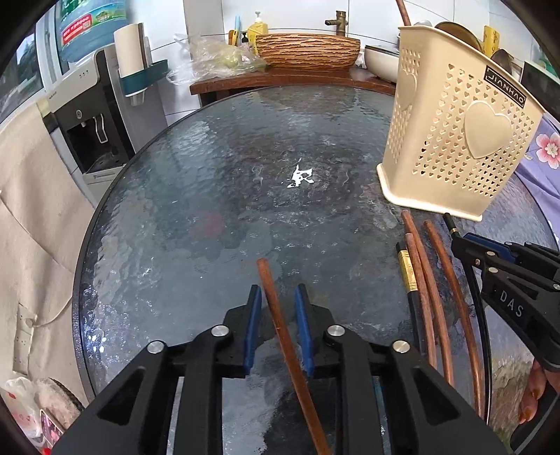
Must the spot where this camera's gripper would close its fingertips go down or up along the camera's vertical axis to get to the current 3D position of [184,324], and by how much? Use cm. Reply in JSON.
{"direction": "down", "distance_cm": 2.2}

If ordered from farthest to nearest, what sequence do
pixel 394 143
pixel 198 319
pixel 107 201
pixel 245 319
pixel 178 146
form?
pixel 178 146 → pixel 107 201 → pixel 394 143 → pixel 198 319 → pixel 245 319

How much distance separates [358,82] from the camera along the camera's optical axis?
498mm

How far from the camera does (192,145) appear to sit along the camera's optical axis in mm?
252

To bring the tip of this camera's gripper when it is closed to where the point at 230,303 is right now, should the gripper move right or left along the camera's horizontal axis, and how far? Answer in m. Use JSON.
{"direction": "left", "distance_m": 0.031}

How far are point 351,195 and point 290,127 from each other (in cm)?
15.1

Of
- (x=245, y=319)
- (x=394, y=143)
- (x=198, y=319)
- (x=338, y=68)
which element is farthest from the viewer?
(x=338, y=68)

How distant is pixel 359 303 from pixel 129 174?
11.68 inches

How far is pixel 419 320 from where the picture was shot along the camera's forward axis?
0.359 feet

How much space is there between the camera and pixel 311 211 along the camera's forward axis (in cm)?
17.2

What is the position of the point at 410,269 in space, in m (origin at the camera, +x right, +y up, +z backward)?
(0.091, -0.024, -0.129)

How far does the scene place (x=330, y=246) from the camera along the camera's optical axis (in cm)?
15.1

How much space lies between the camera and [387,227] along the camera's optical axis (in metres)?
0.160

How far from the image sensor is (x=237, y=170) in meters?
0.210

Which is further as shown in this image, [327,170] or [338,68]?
[338,68]

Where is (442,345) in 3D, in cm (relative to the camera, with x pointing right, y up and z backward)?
(10.5, -7.1, -9.5)

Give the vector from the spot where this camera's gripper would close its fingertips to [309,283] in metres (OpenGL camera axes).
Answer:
(0.019, 0.004, -0.004)

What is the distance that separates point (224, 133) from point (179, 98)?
1.958ft

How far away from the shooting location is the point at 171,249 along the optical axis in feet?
0.504

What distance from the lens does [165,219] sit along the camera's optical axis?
6.81 inches

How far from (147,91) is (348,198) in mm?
772

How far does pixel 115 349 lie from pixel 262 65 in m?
0.805

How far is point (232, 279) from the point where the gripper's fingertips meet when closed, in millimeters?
32

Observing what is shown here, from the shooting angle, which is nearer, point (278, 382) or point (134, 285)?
point (278, 382)

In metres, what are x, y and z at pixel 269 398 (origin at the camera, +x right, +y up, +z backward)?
(-0.006, -0.089, -0.093)

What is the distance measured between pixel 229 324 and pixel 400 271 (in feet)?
0.398

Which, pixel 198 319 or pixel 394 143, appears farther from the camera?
pixel 394 143
